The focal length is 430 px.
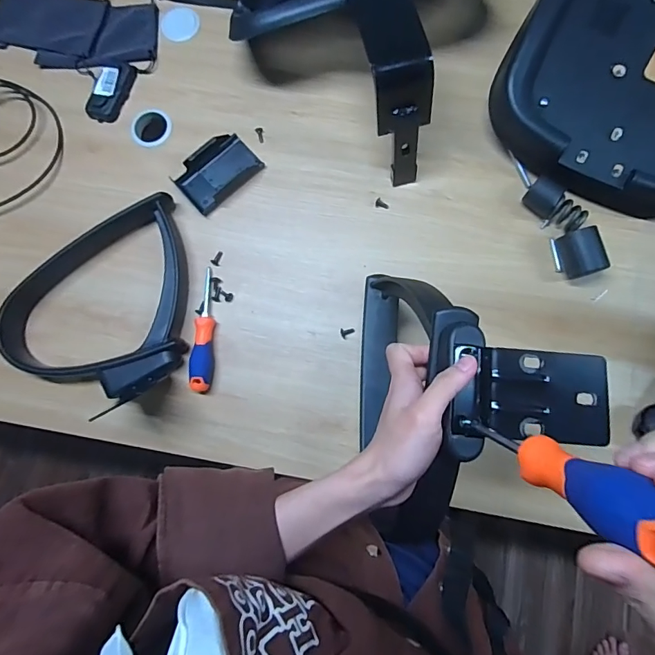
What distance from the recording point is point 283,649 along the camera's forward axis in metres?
0.258

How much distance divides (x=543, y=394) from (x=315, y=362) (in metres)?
0.365

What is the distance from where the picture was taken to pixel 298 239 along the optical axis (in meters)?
0.682

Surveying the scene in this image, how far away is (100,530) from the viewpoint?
13.22 inches

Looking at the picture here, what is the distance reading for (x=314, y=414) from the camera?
643 mm

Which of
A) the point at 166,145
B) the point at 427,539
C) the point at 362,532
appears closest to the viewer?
the point at 362,532

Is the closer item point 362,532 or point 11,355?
point 362,532

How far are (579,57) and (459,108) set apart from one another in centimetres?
17.8

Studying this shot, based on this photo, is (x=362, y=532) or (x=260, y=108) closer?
(x=362, y=532)

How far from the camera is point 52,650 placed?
8.69 inches

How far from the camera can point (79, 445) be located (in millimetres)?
1535

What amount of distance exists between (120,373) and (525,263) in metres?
0.620

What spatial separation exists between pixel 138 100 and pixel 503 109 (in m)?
0.603

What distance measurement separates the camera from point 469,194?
0.667m

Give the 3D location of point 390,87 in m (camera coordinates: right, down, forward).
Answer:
(0.080, -0.305, 0.524)

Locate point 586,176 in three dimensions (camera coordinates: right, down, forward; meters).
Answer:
(0.379, -0.221, 0.597)

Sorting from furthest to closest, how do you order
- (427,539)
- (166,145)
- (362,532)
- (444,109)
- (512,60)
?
1. (166,145)
2. (444,109)
3. (512,60)
4. (427,539)
5. (362,532)

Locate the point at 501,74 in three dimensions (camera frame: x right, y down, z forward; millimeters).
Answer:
(260, -379, 608)

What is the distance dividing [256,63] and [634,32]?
0.590 meters

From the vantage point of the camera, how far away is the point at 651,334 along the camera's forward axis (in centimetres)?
62.0

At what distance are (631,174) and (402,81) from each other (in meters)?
0.354

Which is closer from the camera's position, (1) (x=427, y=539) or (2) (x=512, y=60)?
(1) (x=427, y=539)

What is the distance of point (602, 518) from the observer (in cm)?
19.1
